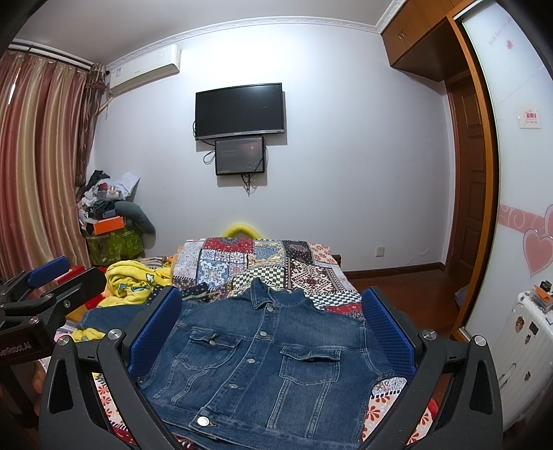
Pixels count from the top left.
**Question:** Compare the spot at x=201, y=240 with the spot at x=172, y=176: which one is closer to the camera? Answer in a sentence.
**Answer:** In the depth comparison of the spot at x=201, y=240 and the spot at x=172, y=176, the closer one is the spot at x=201, y=240.

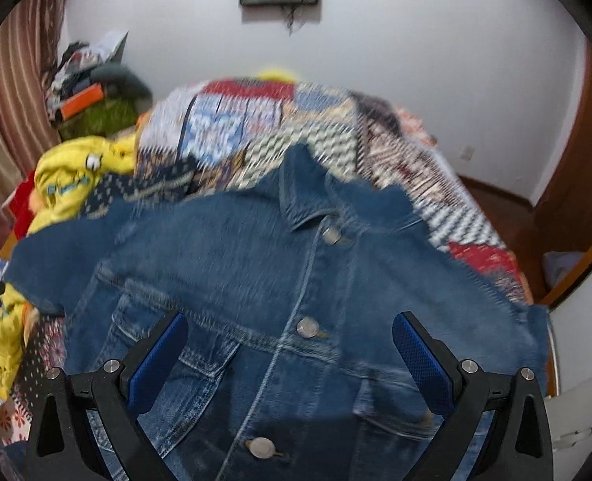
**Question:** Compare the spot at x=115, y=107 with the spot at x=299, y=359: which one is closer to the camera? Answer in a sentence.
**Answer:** In the depth comparison of the spot at x=115, y=107 and the spot at x=299, y=359, the closer one is the spot at x=299, y=359.

